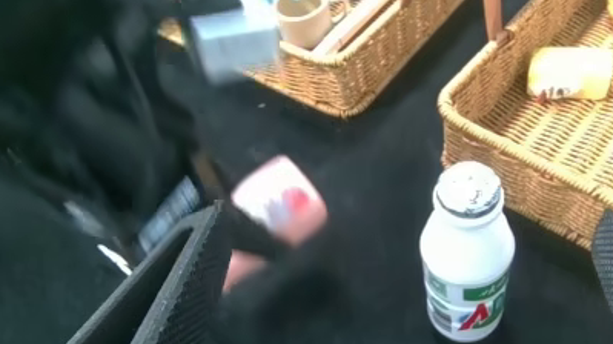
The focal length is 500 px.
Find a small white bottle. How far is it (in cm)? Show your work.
Location: (469, 274)
Edges: (420, 252), (513, 252)
Apparent span = 513 - 420 = 93 px
Physical span ≈ 5.0 cm
Distance from the camera = focal length * physical span / apparent span = 500 * 5.0 / 93 = 26.9 cm
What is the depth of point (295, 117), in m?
0.477
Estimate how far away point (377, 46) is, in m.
0.442
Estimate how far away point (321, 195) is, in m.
0.426
